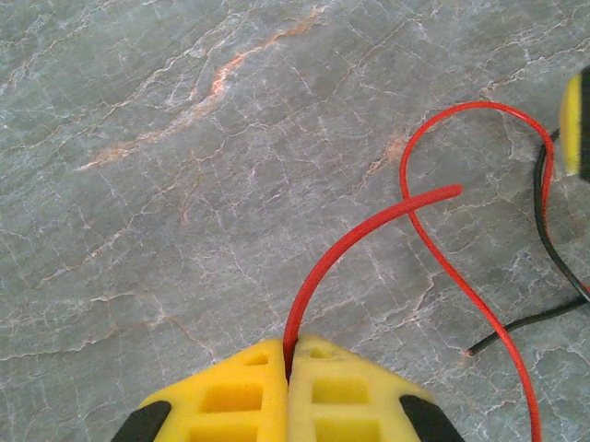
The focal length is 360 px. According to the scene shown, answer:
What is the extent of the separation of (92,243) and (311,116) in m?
0.143

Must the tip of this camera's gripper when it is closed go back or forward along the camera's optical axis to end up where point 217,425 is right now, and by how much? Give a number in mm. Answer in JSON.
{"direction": "back", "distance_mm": 34}

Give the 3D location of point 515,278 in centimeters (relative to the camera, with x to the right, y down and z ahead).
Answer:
(11.2, 2.8, 17.9)

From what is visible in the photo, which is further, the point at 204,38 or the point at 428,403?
the point at 204,38

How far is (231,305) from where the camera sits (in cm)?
18.8

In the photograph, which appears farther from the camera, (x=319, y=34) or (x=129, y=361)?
(x=319, y=34)

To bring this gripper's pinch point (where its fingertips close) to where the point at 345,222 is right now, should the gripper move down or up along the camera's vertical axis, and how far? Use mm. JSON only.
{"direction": "up", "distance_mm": 34}

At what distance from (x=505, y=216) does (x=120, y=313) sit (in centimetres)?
20.8

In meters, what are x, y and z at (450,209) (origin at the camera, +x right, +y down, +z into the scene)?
(0.084, -0.007, 0.190)

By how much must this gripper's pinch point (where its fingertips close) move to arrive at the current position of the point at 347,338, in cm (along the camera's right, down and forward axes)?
(2.7, 2.3, 8.6)

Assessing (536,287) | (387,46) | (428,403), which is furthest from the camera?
(387,46)

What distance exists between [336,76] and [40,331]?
0.218 metres

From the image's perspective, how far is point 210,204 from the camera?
202 mm

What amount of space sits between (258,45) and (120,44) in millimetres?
91

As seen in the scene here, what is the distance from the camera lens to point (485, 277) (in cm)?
18.1

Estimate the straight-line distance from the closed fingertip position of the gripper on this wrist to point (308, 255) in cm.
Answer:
9.9

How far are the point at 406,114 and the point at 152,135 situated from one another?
5.85 inches

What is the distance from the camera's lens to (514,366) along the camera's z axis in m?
0.170

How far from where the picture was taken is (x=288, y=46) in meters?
0.223

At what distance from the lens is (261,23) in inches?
9.00

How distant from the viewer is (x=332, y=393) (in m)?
0.071

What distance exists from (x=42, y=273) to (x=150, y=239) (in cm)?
6.3

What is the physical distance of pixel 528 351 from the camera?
0.562ft

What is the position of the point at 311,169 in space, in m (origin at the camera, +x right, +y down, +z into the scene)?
(0.011, -0.029, 0.202)

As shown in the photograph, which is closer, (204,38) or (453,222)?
(453,222)

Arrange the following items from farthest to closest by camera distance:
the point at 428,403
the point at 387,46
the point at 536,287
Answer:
the point at 387,46, the point at 536,287, the point at 428,403

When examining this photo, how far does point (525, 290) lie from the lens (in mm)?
178
